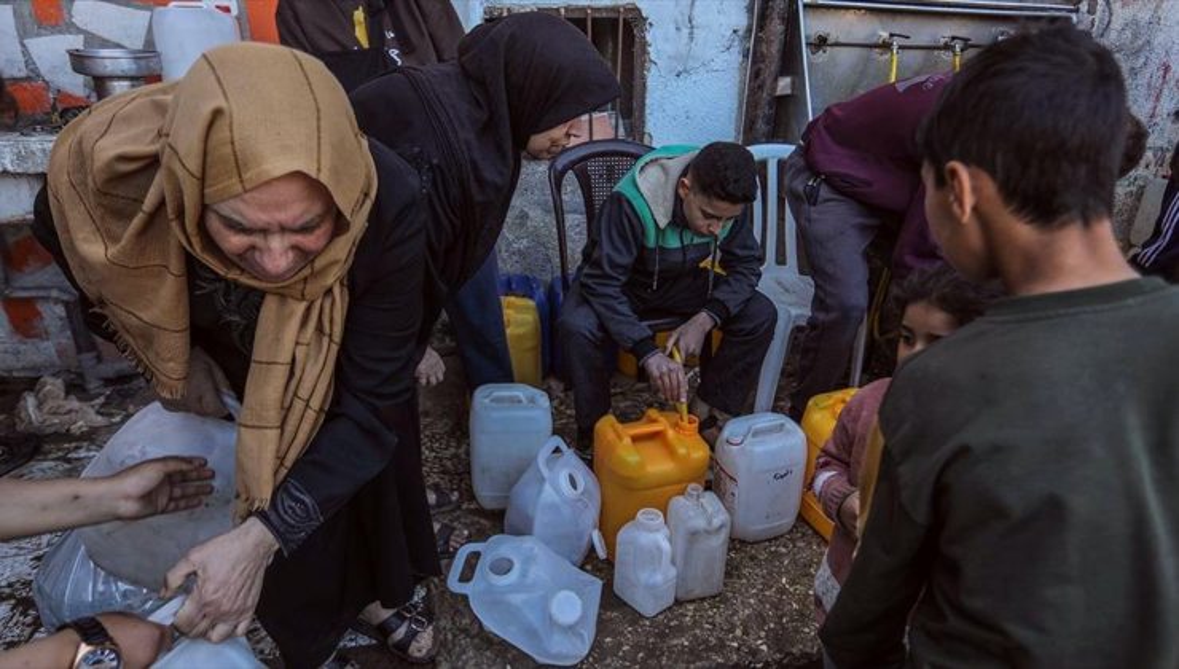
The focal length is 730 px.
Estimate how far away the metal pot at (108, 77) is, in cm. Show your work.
Opposite edges: (71, 68), (160, 68)
Actual size ≈ 35.8 cm
Size in the image = 160 - 71 = 89 px
Depth = focal length × actual size / size in the image = 730 × 35.8 / 89 = 293.6 cm
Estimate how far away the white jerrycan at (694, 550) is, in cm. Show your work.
Opposite edges: (693, 483), (708, 597)
Actual size ≈ 35.4 cm
Size in the image = √((708 - 693)² + (597 - 483)²) = 115 px
Depth = focal length × actual size / size in the image = 730 × 35.4 / 115 = 224.7 cm
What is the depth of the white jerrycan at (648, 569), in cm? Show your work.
Opposite edges: (646, 507), (646, 617)
Actual size ≈ 33.5 cm
Size in the image = 617 - 507 = 110 px
Depth = focal length × actual size / size in the image = 730 × 33.5 / 110 = 222.3 cm
